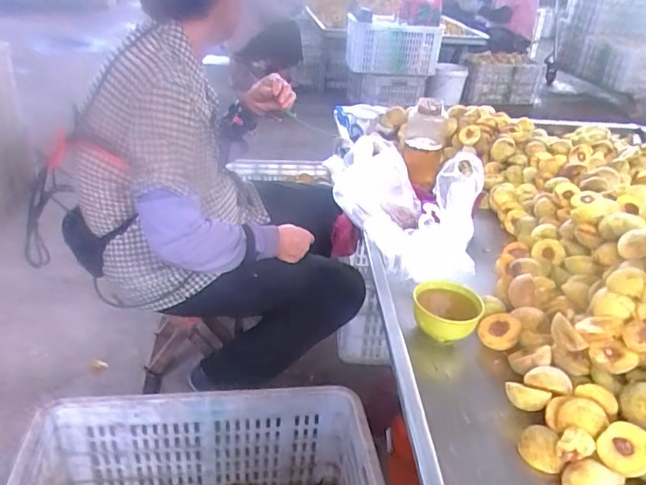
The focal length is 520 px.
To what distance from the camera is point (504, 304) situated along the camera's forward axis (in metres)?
0.900

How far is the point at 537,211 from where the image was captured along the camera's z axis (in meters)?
1.149

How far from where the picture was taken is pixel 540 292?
0.906m

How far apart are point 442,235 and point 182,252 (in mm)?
484

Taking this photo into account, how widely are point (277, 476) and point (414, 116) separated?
0.881 m

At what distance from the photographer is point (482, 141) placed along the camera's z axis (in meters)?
1.447

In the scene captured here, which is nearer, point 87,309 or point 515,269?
point 515,269

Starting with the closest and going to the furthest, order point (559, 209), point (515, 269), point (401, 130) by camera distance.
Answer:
point (515, 269), point (559, 209), point (401, 130)

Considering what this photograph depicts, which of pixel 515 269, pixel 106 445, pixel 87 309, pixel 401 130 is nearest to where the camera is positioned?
pixel 106 445

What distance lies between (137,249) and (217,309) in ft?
0.617

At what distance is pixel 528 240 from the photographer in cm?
105.5

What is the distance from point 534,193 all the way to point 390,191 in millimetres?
390

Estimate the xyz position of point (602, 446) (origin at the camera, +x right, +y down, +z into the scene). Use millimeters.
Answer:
(335, 244, 632)

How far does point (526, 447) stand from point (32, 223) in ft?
2.966

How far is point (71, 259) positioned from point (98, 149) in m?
0.846

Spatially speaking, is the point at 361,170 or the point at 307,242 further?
the point at 361,170

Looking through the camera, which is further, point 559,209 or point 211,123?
point 559,209

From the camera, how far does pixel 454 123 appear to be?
4.913ft

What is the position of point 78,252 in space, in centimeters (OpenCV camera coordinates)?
(-47.5, 2.0, 99.7)

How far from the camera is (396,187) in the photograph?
3.750 feet

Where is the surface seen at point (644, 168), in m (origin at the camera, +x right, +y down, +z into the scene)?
(0.866, -0.199, 1.425)

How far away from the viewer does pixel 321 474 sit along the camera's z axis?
1.001 meters

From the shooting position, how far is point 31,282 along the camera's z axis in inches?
59.65
